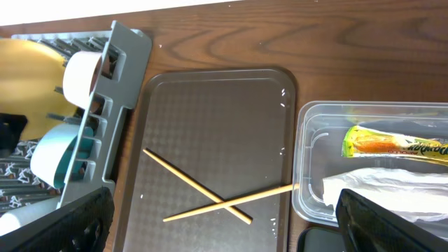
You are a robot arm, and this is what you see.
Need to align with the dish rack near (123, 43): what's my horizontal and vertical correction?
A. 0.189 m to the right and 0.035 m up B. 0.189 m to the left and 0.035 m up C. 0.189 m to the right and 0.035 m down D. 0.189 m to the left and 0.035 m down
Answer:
B. 0.189 m to the left and 0.035 m up
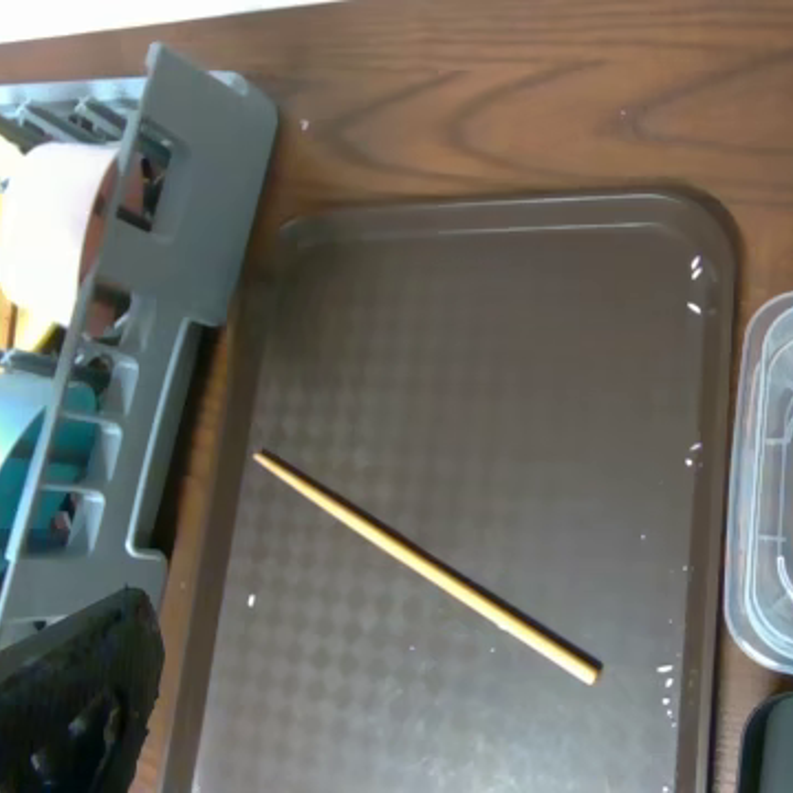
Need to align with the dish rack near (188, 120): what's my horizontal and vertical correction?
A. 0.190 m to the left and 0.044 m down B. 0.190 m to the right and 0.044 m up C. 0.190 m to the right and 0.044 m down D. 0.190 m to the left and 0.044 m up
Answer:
D. 0.190 m to the left and 0.044 m up
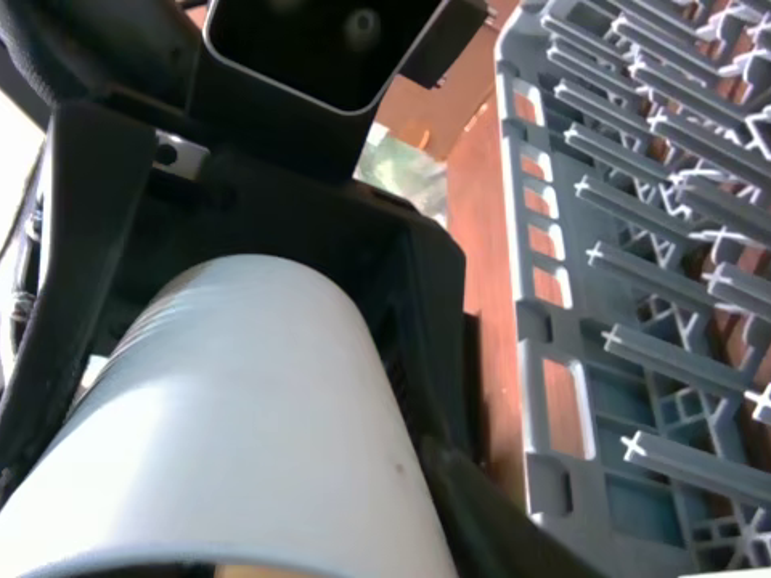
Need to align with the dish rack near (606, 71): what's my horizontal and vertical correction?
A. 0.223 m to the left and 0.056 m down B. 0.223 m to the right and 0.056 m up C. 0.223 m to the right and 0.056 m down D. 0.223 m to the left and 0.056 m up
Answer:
B. 0.223 m to the right and 0.056 m up
